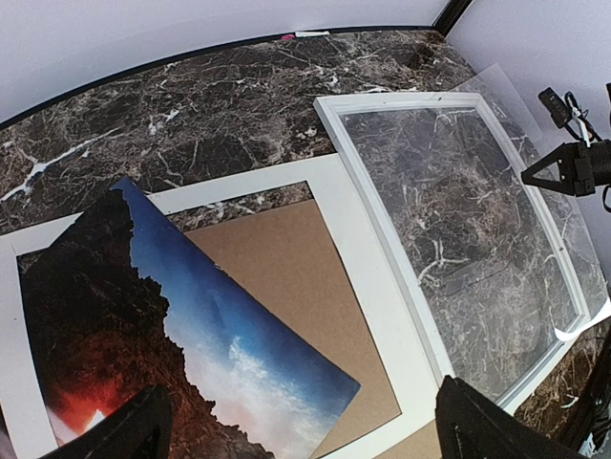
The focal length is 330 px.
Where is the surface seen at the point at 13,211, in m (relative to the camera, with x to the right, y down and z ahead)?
(-0.286, -0.019, 0.244)

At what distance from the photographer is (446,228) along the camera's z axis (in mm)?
366

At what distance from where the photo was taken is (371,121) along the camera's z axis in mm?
399

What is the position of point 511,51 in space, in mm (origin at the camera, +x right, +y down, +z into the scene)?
(452, -379, 518)

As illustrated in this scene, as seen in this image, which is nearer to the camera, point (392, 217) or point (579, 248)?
point (392, 217)

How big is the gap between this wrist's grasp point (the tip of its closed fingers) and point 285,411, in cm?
18.4

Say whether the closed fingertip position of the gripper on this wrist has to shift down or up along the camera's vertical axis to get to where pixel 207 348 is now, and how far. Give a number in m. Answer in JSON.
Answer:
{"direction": "down", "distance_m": 0.043}

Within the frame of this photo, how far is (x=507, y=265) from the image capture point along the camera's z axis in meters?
0.37

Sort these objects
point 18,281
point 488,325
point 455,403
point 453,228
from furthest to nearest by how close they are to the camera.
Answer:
point 453,228 > point 488,325 > point 18,281 > point 455,403

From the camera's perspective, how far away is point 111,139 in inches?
11.82

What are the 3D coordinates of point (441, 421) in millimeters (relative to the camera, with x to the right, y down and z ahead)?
(47, 61, 87)

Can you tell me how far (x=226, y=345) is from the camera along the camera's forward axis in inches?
10.15

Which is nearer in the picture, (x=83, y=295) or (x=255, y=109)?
(x=83, y=295)

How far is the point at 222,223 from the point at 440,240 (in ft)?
0.80

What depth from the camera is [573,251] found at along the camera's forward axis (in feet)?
1.42

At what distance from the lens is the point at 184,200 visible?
0.974 ft

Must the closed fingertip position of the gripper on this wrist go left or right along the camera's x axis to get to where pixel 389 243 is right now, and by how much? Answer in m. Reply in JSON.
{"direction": "right", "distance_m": 0.091}

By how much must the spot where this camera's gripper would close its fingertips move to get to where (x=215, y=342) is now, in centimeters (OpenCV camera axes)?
(-7.1, 3.9, 16.3)

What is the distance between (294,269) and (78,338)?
0.670 feet

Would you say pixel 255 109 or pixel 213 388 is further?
pixel 255 109

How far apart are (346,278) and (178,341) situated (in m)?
0.16

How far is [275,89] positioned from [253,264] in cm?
22.3

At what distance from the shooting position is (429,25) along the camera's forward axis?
607 mm

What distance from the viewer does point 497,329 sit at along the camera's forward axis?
0.33m

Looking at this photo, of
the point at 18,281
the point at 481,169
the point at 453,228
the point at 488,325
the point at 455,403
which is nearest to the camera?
the point at 455,403

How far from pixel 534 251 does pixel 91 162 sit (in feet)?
1.91

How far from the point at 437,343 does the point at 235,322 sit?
0.20m
